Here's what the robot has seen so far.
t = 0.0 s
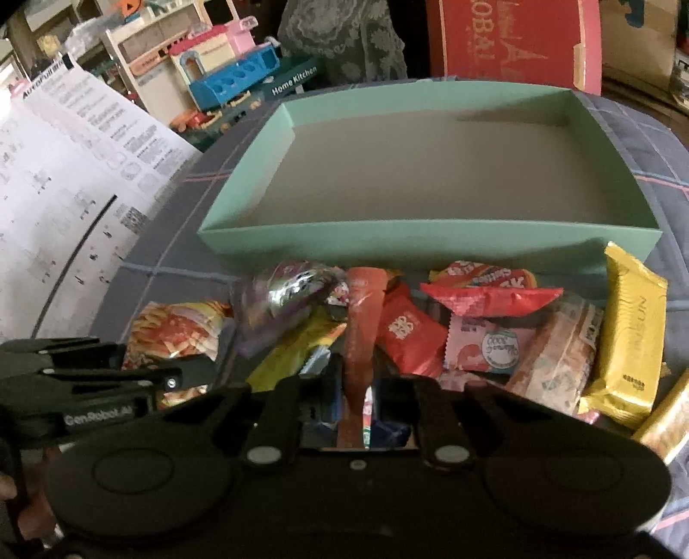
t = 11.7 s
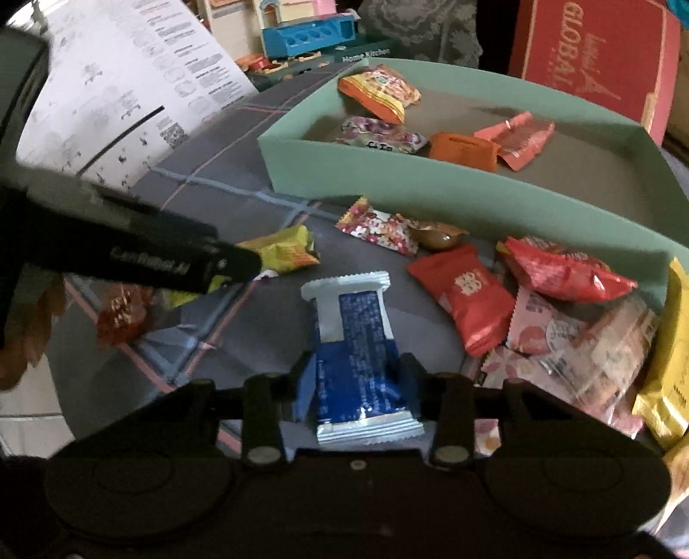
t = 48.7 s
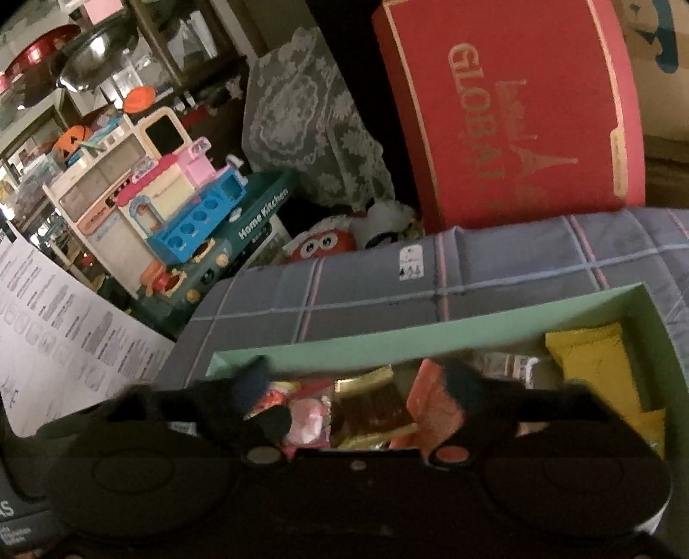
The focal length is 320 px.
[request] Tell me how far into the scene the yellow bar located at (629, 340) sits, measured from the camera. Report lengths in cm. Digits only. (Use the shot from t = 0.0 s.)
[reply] 14.4
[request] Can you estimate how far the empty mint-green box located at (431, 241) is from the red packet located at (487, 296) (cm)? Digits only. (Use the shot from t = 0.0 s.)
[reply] 5.7
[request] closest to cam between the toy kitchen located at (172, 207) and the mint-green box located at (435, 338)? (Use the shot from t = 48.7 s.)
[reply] mint-green box
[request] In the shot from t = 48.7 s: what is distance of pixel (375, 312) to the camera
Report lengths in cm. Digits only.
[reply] 32.6
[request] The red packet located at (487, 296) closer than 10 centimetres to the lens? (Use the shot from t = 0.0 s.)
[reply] nope
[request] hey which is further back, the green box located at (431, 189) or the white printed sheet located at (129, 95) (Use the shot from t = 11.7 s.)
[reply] white printed sheet
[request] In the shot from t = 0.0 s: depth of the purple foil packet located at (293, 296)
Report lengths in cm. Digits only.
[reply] 20.0
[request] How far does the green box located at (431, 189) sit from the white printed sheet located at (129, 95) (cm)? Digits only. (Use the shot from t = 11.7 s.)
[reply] 54.1
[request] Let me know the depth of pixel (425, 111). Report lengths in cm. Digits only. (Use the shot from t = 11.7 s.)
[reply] 34.1
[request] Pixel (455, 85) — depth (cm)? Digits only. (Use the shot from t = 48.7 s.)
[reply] 33.2
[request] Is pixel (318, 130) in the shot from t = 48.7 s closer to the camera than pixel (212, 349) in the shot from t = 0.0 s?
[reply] nope
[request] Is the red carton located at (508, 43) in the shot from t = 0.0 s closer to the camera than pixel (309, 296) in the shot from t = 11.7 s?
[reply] nope
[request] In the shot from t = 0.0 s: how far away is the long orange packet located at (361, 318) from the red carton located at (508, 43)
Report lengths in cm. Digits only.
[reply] 59.6
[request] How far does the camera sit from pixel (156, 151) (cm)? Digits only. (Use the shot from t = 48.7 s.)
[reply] 66.9
